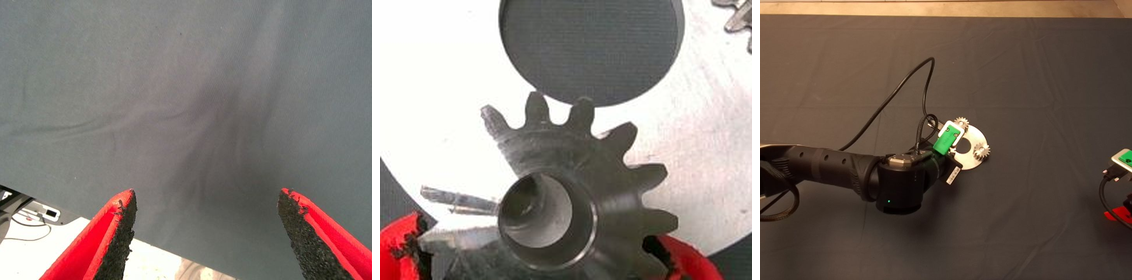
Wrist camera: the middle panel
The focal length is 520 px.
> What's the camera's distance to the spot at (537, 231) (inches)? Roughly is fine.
3 in
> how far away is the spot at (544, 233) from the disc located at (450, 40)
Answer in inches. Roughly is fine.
3 in
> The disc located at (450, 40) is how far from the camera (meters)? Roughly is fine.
0.14 m
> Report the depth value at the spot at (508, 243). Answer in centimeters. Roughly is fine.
8 cm
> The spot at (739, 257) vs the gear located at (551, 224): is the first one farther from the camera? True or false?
true
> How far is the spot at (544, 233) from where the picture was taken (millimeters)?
82 mm
